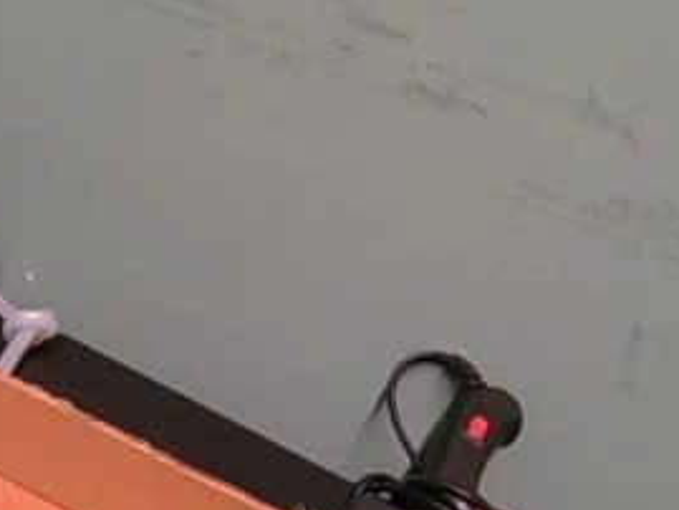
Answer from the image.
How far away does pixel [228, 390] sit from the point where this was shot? From where the picture was taken, pixel [228, 390] is about 444 mm away.
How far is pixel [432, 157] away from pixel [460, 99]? A string stretched from pixel [432, 157] to pixel [460, 99] would measure 25 mm.
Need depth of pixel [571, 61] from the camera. Pixel [571, 61] is at a depth of 366 mm.
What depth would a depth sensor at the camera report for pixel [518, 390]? The distance from the camera to pixel [518, 390] is 404 mm.
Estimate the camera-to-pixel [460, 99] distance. Along the camera's viewing axis, pixel [460, 99] is 381 mm out.
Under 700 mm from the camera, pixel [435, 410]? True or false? True
